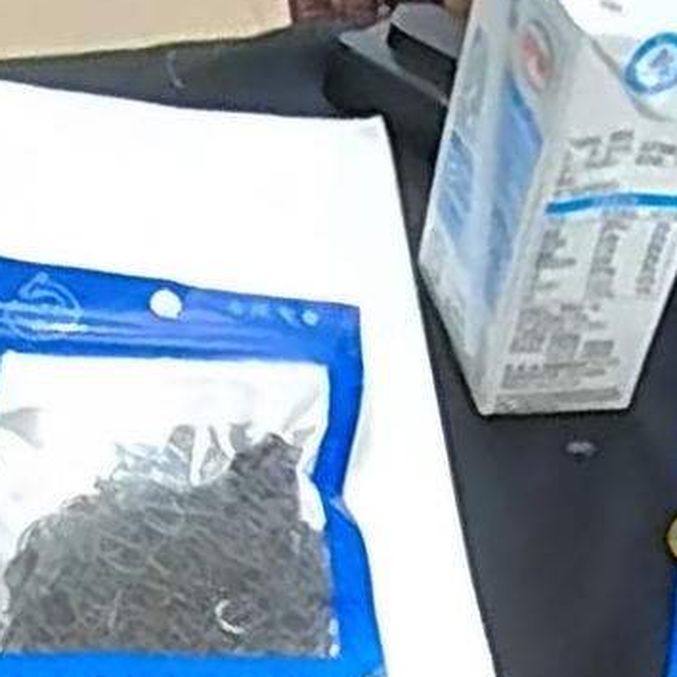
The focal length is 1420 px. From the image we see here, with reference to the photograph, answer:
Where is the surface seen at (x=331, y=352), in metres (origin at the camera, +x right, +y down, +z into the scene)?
(-0.002, 0.004, 0.353)

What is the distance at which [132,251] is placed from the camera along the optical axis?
0.388m

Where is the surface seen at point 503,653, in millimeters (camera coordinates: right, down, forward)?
(35, 67, 298)

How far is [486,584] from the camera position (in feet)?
1.034

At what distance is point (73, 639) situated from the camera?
0.281m

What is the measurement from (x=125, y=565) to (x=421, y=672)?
2.57 inches

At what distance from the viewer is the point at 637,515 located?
339mm

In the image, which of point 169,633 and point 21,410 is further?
point 21,410

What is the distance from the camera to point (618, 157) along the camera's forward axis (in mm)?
318

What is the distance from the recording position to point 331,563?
0.301 meters

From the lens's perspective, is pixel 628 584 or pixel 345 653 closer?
pixel 345 653

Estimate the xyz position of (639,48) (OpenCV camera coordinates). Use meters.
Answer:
(0.061, -0.058, 0.299)

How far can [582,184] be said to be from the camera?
0.321m

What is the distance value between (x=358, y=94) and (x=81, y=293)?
0.456ft

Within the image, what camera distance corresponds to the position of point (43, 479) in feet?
1.027

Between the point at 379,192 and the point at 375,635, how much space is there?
173 mm

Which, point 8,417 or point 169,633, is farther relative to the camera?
point 8,417

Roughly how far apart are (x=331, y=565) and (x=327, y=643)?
0.020 m

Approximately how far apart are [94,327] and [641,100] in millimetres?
138

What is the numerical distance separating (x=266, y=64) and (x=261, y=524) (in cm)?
21.1

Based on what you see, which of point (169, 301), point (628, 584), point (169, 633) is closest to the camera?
point (169, 633)

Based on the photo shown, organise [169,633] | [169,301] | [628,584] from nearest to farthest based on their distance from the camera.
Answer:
[169,633], [628,584], [169,301]

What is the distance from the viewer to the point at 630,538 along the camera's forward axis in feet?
1.093
